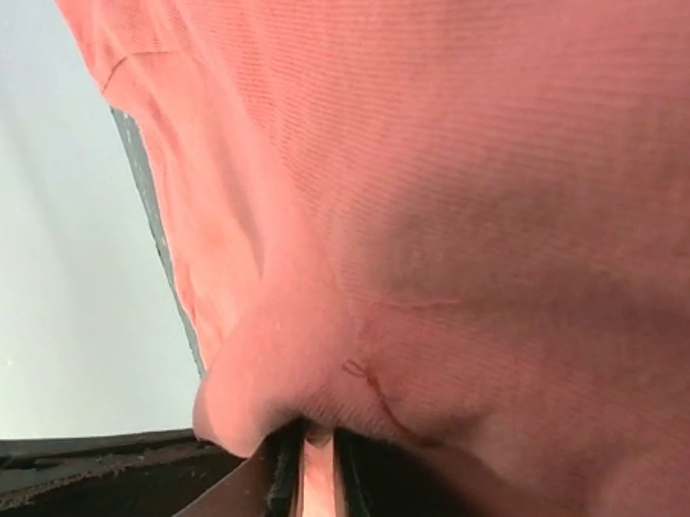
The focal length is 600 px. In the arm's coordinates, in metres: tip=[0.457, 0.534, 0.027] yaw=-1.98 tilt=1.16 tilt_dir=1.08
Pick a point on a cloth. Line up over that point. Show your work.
Cloth: at (483, 214)
Spot straight below the gripper: (329, 420)
Gap right in the image ≈ 0.039 m
Gap up in the image ≈ 0.082 m
Image right, in the arm's axes = (cos(yaw), sin(yaw)) = (cos(-1.98), sin(-1.98)) = (-0.398, -0.917)
Image up, in the arm's axes = (-sin(yaw), cos(yaw)) = (0.917, -0.398)
Move = gap right * image right + gap up * image up = 0.039 * (-0.398, -0.917) + 0.082 * (0.917, -0.398) = (0.060, -0.068) m
New position = tip + move = (0.457, 0.534) + (0.060, -0.068) = (0.517, 0.466) m
Length of the move = sqrt(0.060^2 + (-0.068)^2) = 0.091 m
Lined up already (within 0.02 m)? 0.091 >= 0.02, so no
